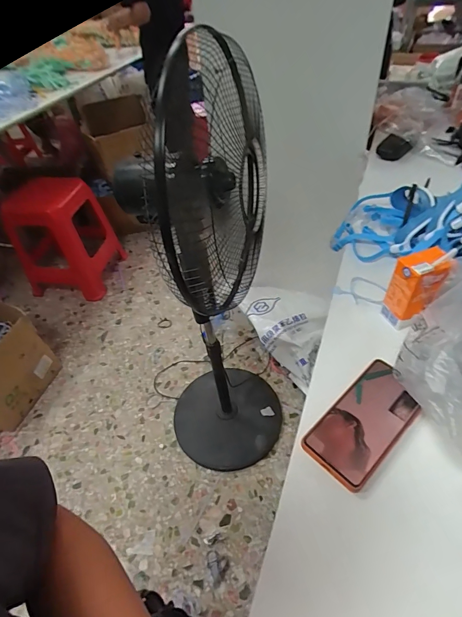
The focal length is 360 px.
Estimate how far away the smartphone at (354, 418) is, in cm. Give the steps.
Edges: (392, 367), (312, 458)
Real span parallel to the image plane ~ 14.3 cm
Apparent span = sqrt((392 - 312)**2 + (458 - 367)**2) = 121 px
Distance = focal length * real span / apparent span = 360 * 14.3 / 121 = 42.5 cm
